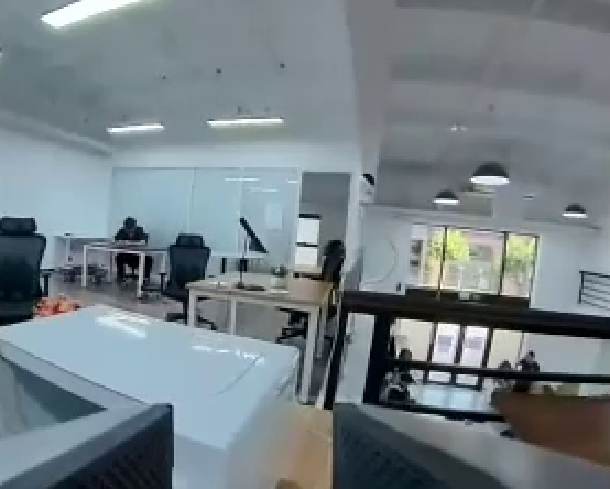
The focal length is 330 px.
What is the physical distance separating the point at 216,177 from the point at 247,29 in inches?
111.02

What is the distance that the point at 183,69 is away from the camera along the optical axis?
13.225ft

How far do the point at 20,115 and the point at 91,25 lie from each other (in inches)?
97.56

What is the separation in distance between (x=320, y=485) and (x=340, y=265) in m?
2.71

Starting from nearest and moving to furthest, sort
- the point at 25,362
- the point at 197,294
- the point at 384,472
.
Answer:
the point at 384,472
the point at 25,362
the point at 197,294

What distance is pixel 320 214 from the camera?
18.401 ft

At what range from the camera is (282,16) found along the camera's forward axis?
306.7cm

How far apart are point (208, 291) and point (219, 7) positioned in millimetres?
2887

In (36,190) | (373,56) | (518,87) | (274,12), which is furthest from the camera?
(36,190)

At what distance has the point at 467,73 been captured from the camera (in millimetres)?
3582

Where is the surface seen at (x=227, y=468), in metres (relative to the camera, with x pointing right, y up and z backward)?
(-0.065, -0.204, -0.261)

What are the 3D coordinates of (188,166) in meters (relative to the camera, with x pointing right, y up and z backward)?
(-2.105, 1.447, -5.710)

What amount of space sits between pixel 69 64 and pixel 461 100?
5464 millimetres

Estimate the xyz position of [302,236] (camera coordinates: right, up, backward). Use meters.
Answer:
(-0.033, 0.132, -5.655)

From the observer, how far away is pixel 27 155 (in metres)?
4.28

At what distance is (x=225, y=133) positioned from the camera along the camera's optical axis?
5.65 m

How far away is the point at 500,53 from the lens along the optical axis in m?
3.12

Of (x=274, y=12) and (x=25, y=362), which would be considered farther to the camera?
(x=274, y=12)

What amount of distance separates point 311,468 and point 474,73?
4347 millimetres

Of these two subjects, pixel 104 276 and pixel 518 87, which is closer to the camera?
pixel 518 87

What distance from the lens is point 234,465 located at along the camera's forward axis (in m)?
0.28

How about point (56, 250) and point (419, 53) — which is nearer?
point (419, 53)

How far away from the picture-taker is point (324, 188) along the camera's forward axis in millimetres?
5605
